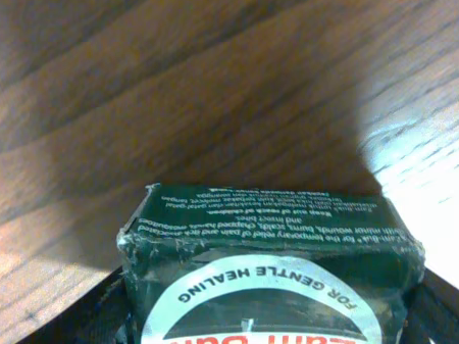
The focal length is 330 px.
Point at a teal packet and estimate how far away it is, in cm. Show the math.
Pixel: (259, 266)
Edge pixels: (122, 263), (422, 263)
Size in pixels = 422 − 122 = 300 px
Real size ≈ 6.0 cm
Depth = focal length × real size ÷ size in pixels = 330 × 6.0 ÷ 300 = 6.6 cm
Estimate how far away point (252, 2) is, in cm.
7.4
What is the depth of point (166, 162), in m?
0.089
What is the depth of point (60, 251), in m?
0.100
